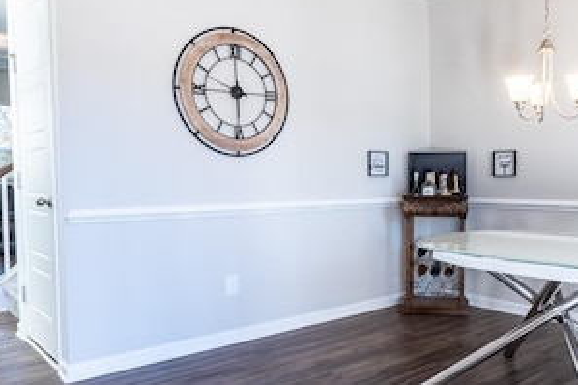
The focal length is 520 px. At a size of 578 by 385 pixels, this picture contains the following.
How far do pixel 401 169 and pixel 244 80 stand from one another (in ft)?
4.88

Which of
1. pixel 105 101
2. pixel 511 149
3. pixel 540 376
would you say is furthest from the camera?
pixel 511 149

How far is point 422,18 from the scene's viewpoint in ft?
13.7

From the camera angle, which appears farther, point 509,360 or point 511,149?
point 511,149

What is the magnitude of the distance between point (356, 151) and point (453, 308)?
136cm

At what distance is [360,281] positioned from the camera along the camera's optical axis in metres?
3.86

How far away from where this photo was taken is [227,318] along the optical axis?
3.27m

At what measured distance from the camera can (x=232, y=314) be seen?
3290mm

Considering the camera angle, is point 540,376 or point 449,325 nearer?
point 540,376

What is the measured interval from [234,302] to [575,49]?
2.72 m

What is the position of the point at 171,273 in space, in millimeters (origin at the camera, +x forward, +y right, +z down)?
(3099, -625, 462)

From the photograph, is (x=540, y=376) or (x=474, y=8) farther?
(x=474, y=8)

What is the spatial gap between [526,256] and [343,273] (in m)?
2.00

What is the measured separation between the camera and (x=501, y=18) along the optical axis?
143 inches

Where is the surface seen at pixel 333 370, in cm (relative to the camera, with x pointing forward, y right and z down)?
(272, 25, 94)

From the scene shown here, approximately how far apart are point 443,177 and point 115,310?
2.40 m

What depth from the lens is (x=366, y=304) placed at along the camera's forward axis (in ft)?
12.7

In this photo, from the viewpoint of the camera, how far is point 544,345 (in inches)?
112

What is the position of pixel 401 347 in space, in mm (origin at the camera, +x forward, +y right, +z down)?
(3010, 681, 925)

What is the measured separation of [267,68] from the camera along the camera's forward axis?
337 centimetres

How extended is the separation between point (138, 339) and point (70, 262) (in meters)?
0.55

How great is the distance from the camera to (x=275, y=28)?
11.2ft

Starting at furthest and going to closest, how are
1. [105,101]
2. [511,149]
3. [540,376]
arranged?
[511,149], [105,101], [540,376]
